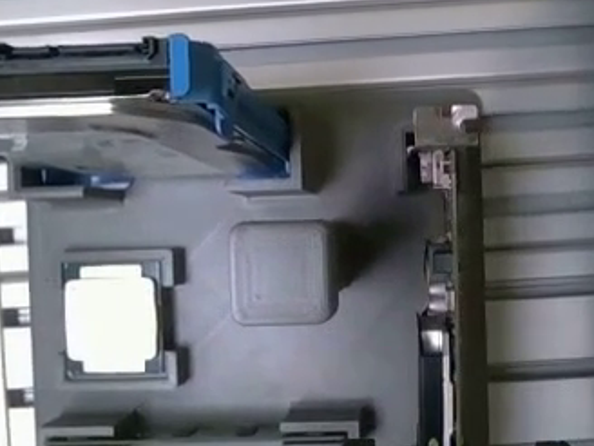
Of the gpu @ 442,345 and the spot at 346,321, which sits deeper in the scene?
=> My answer is the spot at 346,321.
Q: distance between the processor chip @ 118,316 and the gpu @ 442,345?
=> It comes to 15.6 cm.
How much distance lies between the spot at 491,93 and the spot at 287,55, point to point?
=> About 9.9 cm.
So how far is the spot at 549,283 from the spot at 33,160?
=> I'd say 22.9 cm.
